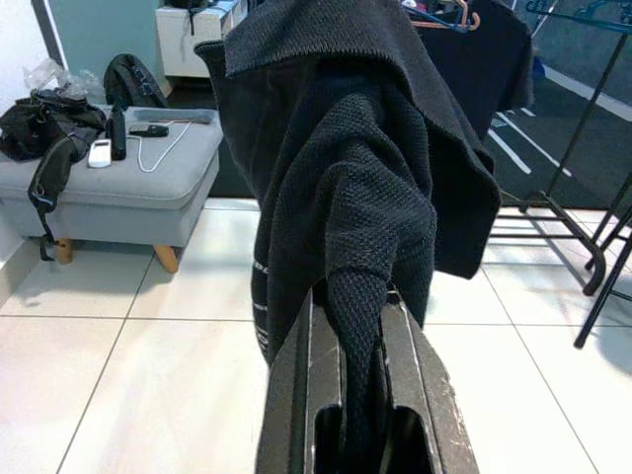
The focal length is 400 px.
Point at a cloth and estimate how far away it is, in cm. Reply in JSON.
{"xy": [358, 153], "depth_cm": 10.4}
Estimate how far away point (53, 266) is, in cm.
112.1
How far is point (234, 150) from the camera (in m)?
0.190
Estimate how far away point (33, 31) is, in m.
1.081
